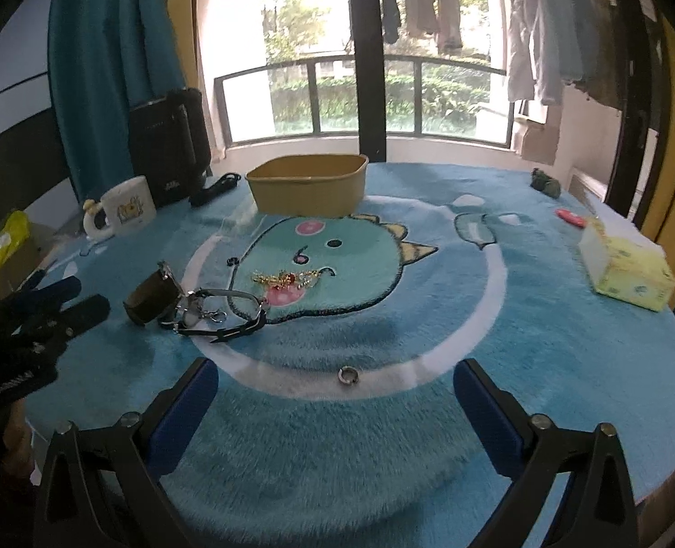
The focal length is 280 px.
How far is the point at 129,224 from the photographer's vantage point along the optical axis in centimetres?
37.0

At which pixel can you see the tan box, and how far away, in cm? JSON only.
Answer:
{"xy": [308, 186], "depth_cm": 31.9}

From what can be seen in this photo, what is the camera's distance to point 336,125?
1828mm

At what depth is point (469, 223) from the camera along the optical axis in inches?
12.04

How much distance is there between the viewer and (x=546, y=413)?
0.396 ft

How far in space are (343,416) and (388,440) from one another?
0.101 feet

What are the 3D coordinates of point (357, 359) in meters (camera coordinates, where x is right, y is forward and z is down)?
(0.013, 0.179, 0.057)

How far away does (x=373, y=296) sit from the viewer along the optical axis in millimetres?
227

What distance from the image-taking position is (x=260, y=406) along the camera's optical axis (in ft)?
0.508

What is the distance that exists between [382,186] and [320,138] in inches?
64.49

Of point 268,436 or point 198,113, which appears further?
point 198,113

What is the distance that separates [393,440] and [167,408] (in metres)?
0.117

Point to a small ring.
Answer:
[349,374]

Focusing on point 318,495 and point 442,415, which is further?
point 442,415

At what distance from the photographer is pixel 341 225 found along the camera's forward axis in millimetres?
325

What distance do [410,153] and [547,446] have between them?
6.558ft

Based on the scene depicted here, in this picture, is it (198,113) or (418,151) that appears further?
(418,151)

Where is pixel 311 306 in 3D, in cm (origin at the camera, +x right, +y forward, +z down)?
(-2.1, 22.4, 2.6)

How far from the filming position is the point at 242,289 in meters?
0.249
